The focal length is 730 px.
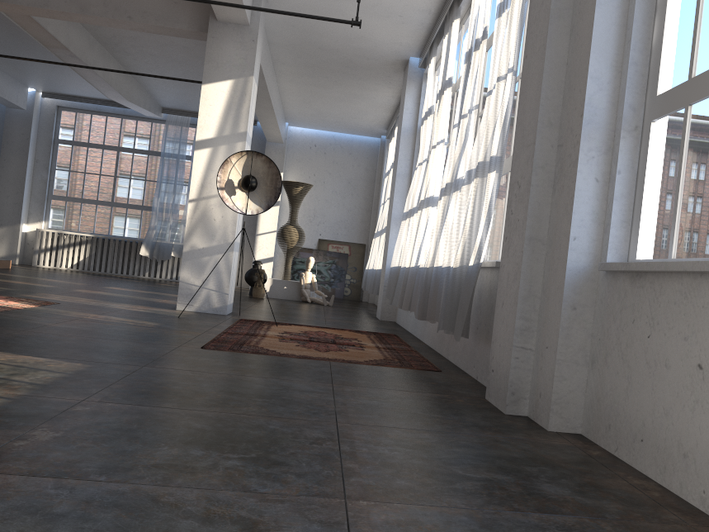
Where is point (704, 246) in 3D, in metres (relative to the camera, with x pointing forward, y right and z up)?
(2.83, 1.40, 0.08)

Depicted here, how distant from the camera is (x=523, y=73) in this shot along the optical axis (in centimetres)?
440

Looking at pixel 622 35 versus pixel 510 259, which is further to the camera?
pixel 510 259

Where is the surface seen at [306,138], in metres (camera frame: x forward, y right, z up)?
(17.82, -1.15, 3.08)

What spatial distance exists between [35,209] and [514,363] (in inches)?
630

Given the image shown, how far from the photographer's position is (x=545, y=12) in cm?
407

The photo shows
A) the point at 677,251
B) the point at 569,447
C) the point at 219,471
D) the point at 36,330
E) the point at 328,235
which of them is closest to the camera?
the point at 219,471

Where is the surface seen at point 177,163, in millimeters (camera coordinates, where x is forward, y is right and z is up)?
(17482, -4138, 2402)

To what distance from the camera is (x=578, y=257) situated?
3600 mm

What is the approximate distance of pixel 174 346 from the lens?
541 centimetres

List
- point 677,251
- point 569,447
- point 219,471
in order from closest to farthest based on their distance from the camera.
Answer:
point 219,471, point 677,251, point 569,447

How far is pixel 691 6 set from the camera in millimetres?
3180

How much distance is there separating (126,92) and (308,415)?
12379 millimetres

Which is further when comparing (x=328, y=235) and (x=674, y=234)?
(x=328, y=235)

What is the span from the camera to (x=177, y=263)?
56.8 feet

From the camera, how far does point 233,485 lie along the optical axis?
2240 millimetres

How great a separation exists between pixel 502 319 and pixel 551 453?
4.11ft

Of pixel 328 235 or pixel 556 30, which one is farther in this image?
pixel 328 235

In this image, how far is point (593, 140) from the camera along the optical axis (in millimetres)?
3605

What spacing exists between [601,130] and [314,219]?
1440 cm

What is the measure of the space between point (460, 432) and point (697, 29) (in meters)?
2.07

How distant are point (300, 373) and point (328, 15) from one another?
6.31 m

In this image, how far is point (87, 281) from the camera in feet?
43.2
